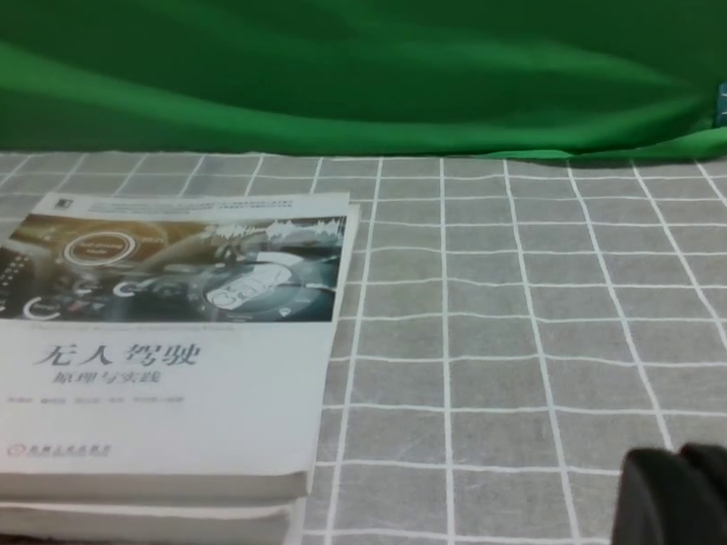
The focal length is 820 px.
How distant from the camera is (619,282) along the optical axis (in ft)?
1.52

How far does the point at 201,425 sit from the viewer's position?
0.33 m

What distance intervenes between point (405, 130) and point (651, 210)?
20.0 cm

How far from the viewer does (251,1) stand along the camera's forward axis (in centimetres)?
60.7

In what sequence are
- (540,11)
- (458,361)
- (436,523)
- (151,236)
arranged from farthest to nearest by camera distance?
(540,11)
(151,236)
(458,361)
(436,523)

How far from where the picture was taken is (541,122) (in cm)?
63.3

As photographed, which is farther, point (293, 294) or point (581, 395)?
point (293, 294)

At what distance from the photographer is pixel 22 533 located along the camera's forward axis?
0.31 m

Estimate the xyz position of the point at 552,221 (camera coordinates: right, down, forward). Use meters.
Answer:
(0.124, -0.033, 0.535)

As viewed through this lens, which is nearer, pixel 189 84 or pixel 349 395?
pixel 349 395

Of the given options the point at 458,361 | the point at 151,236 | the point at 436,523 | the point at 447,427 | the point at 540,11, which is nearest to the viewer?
the point at 436,523

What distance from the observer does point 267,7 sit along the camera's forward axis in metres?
0.61

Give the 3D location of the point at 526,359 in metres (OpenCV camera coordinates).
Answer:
(0.081, 0.043, 0.405)

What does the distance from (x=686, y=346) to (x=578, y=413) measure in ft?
0.27

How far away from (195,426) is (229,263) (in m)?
0.14

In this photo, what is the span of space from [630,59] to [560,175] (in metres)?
0.10

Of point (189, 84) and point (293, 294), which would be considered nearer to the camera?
point (293, 294)

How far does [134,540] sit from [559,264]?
290 millimetres

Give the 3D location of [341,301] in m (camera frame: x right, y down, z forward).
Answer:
(-0.012, 0.017, 0.459)

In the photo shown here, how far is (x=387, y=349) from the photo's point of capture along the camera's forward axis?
1.370 ft

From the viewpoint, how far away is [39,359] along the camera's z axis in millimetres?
378

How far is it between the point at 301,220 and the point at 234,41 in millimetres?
197

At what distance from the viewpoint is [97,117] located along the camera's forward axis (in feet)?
2.15
